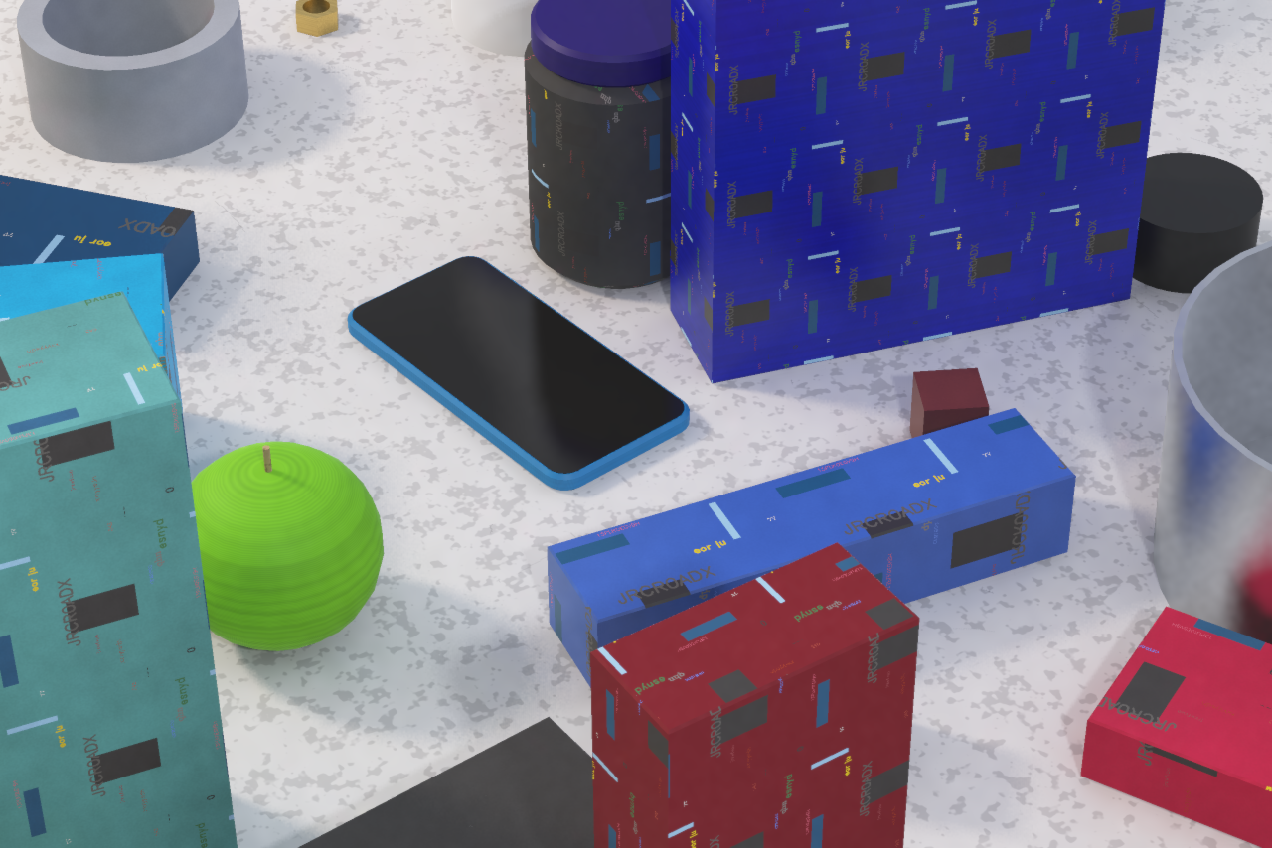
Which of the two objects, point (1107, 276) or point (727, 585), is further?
point (1107, 276)

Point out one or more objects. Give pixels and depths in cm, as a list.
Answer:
- jar (600, 139): 119.6 cm
- box (863, 502): 107.9 cm

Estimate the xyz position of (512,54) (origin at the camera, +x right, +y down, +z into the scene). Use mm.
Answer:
(-57, -172, 1392)

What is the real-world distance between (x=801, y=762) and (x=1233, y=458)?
0.853ft

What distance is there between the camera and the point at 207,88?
1.320m

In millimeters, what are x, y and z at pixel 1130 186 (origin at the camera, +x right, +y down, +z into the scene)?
(198, -95, 1202)

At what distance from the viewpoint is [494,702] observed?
1054 mm

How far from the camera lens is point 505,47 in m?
1.391

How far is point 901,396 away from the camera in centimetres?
119.0

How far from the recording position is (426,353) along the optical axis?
1.200 meters

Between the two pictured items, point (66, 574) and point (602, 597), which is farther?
point (602, 597)

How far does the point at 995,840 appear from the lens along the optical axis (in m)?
1.001

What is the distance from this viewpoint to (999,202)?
3.890 feet

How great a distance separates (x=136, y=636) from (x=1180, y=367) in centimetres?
37.9

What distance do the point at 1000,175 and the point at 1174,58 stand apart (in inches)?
9.70

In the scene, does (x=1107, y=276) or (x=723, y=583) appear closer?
(x=723, y=583)

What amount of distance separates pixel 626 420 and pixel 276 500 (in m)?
0.179

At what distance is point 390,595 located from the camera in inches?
43.26
